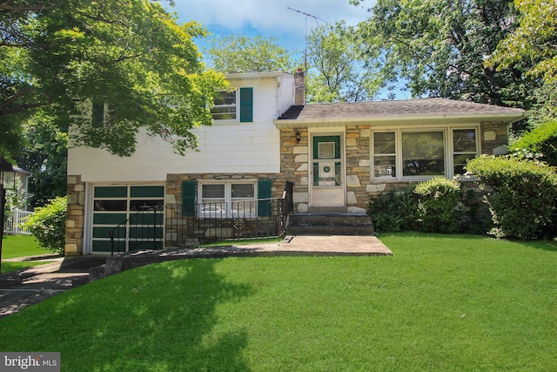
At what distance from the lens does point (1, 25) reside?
661 centimetres

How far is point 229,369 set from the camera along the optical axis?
2.85 metres

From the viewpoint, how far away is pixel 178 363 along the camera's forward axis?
9.72 ft

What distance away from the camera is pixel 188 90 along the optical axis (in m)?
7.19

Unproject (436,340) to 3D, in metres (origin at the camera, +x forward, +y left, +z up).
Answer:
(3.15, -1.53, -1.49)

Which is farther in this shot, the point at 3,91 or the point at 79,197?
the point at 79,197

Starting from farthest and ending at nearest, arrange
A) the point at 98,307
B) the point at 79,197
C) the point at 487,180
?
the point at 79,197, the point at 487,180, the point at 98,307

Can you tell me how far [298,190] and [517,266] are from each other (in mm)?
5417

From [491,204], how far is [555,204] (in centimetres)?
125

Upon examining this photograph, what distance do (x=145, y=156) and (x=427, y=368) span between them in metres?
9.30

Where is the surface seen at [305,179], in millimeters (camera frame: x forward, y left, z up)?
(9289, -757, 174)

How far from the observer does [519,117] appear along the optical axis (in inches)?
328

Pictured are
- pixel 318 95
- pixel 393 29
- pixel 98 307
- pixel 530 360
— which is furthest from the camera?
pixel 318 95

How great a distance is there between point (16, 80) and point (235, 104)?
212 inches

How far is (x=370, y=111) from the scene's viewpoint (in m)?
9.72

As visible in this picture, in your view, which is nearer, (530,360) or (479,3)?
(530,360)

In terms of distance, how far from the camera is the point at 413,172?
30.2ft

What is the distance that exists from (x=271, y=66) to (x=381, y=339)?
79.8 ft

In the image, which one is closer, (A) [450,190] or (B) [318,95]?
(A) [450,190]

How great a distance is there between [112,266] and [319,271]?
12.4ft

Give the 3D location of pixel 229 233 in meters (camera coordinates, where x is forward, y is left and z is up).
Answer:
(9.39, 1.42, -1.36)

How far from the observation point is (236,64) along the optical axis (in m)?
25.3

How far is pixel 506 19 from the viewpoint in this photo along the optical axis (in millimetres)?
14750
